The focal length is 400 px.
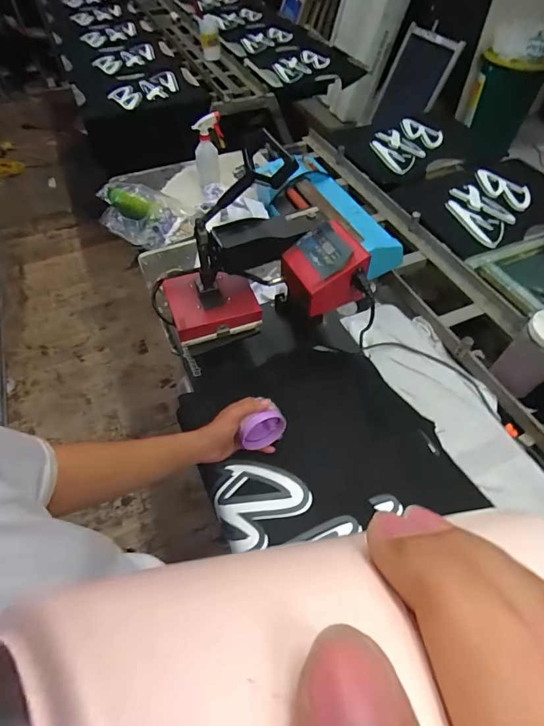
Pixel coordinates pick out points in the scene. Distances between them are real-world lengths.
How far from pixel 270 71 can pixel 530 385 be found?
6.299 ft

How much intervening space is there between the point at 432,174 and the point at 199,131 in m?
0.86

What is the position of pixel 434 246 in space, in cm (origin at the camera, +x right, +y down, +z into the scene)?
(48.2, -34.5, 119.4)

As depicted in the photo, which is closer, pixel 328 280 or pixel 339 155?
pixel 328 280

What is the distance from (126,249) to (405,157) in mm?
1584

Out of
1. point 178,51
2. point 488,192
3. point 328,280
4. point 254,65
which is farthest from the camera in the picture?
point 178,51

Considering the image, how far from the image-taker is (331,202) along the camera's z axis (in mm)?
1165

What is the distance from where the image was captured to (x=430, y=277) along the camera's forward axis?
191.7 cm

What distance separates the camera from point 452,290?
1.88m

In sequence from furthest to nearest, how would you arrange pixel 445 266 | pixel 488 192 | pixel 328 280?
pixel 488 192 → pixel 445 266 → pixel 328 280

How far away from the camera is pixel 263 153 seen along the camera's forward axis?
4.800 feet

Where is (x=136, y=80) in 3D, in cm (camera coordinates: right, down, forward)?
(-63.0, -130.7, 186.2)

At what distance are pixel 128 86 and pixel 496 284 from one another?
5.877 feet

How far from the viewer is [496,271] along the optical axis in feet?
3.52

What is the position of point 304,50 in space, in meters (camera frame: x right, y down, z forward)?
(0.171, -1.643, 2.115)

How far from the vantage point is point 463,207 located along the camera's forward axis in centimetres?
130.8

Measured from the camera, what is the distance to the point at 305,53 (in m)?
2.11

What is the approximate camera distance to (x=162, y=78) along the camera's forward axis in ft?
6.03

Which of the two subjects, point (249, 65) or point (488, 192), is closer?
point (488, 192)

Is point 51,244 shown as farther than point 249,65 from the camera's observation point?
Yes

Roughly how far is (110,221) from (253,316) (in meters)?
0.77

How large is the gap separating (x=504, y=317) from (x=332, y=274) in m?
0.63

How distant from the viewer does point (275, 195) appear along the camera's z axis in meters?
1.23
